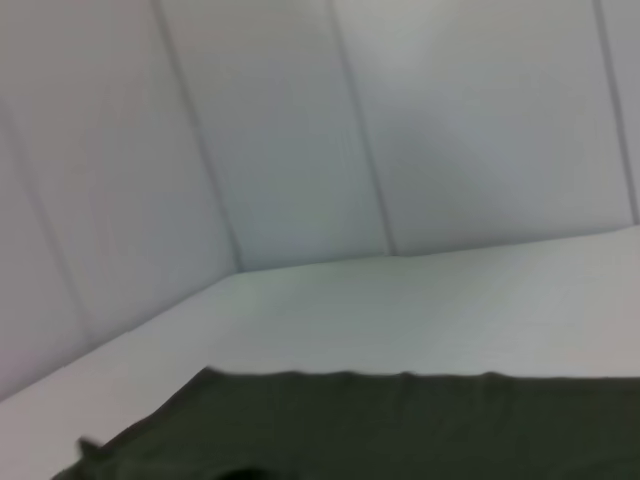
quick q: the point at (386, 241) under 200cm from the cam?
A: Yes
B: No
Answer: A
Estimate the distance from the camera to the point at (217, 128).
A: 121.4cm
B: 56.6cm
Answer: A
So which is further, the point at (294, 139) or the point at (41, 215)?
A: the point at (294, 139)
B: the point at (41, 215)
Answer: A
